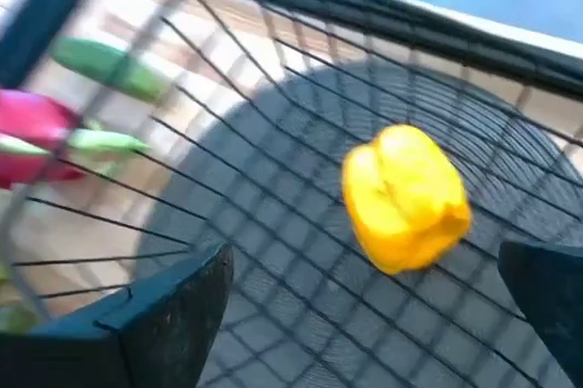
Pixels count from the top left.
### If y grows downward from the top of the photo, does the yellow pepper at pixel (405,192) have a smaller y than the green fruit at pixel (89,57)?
no

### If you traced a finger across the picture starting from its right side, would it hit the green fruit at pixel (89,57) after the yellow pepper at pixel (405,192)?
yes

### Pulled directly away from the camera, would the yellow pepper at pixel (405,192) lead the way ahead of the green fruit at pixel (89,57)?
no

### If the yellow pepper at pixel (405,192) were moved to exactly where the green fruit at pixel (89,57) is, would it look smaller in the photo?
yes

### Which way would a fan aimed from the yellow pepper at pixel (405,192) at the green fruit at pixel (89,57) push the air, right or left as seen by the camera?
left

